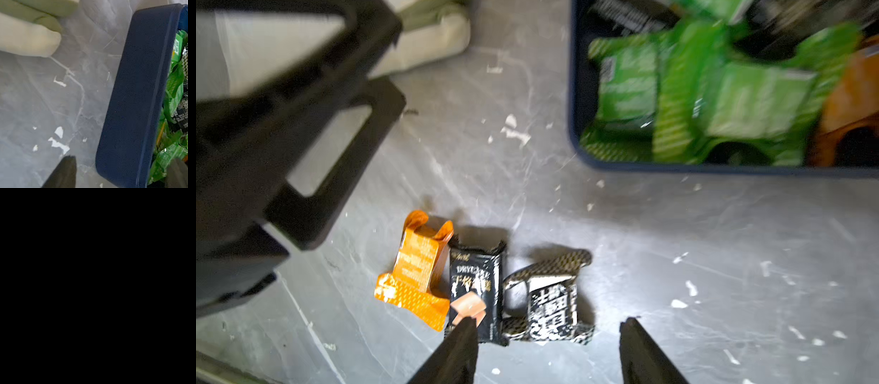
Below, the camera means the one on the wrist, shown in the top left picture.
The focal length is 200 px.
The z-distance from the camera to the dark blue plastic storage box at (136, 73) is 19.9 centimeters.
Depth comparison of pixel (97, 91) and pixel (180, 93): the farther is pixel (180, 93).
The camera is separated from pixel (153, 90) by 18.1 centimeters.
Measured from the camera, pixel (119, 43) is 21.4 centimeters away.
The dark blue plastic storage box at (136, 73) and pixel (97, 91) sit about 4.4 centimeters from each other.
The camera depth at pixel (26, 80) is 15.6 centimeters.
From the lens, pixel (123, 82) is about 21.0 centimeters away.
